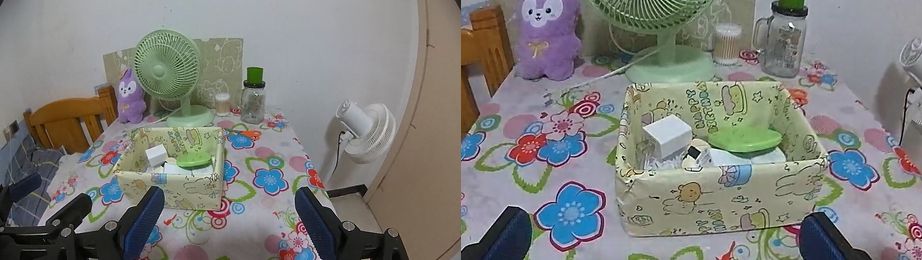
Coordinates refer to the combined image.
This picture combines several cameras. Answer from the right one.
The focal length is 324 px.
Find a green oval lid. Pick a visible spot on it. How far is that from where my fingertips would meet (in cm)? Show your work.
Where the fingertips would meet: pixel (661, 201), depth ≈ 13.1 cm
Green oval lid: pixel (744, 142), depth ≈ 33.8 cm
Forward = object depth - fingertip depth = 33.8 - 13.1 = 20.7 cm
Right of the fingertips ≈ 8.8 cm
Down from the fingertips ≈ -0.8 cm
Distance = sqrt(forward^2 + right^2 + down^2) = sqrt(20.7^2 + 8.8^2 + (-0.8)^2) = 22.5 cm
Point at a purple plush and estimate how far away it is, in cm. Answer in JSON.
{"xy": [546, 23], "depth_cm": 57.0}
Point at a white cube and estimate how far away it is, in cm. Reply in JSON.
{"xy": [666, 136], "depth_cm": 36.3}
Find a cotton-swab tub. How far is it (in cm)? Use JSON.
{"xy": [728, 43], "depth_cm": 63.4}
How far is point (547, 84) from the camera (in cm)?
60.3
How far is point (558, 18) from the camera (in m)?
0.57
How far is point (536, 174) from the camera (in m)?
0.40
